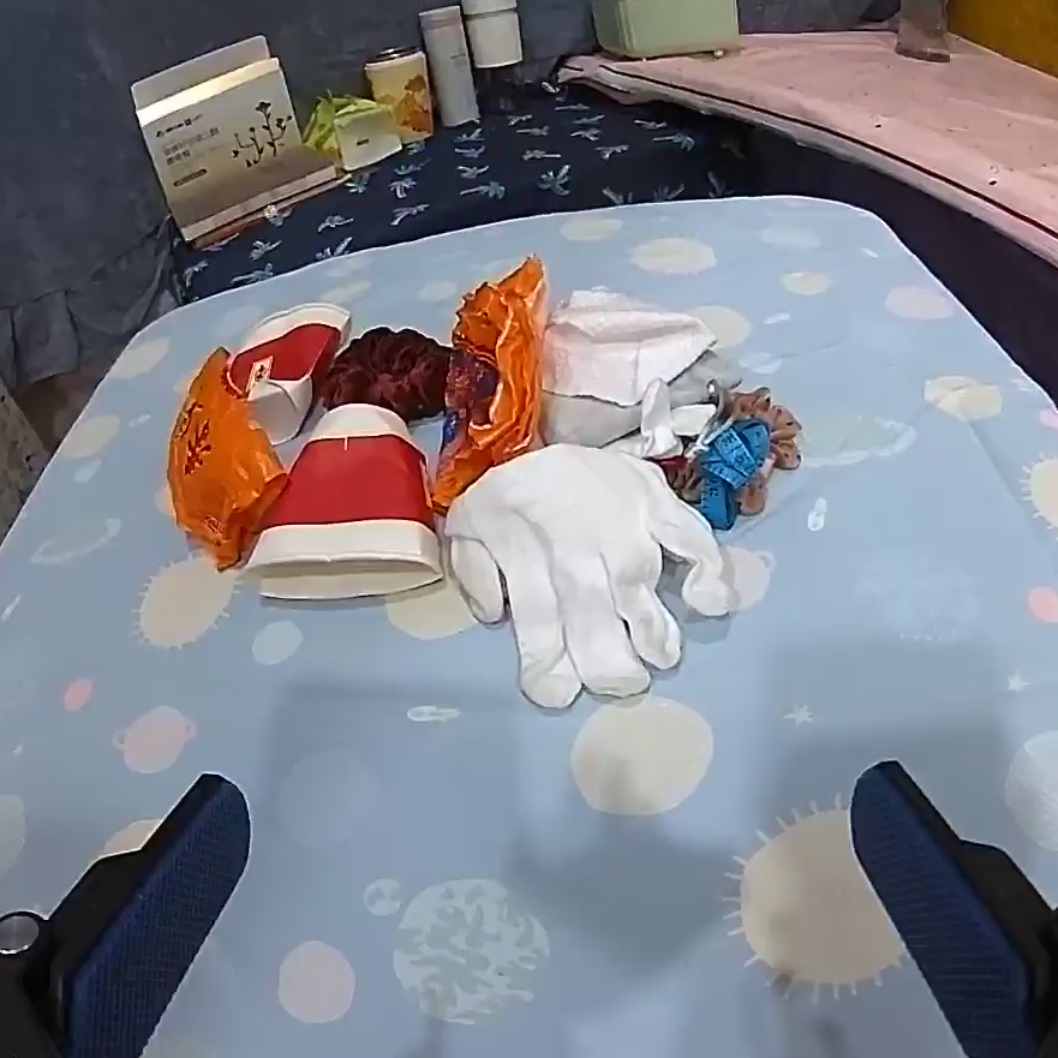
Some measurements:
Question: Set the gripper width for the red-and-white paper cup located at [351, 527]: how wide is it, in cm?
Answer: roughly 7.3 cm

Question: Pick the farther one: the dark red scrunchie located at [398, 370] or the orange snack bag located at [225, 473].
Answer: the dark red scrunchie

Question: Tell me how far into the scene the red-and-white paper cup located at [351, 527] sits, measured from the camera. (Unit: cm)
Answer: roughly 31.5 cm

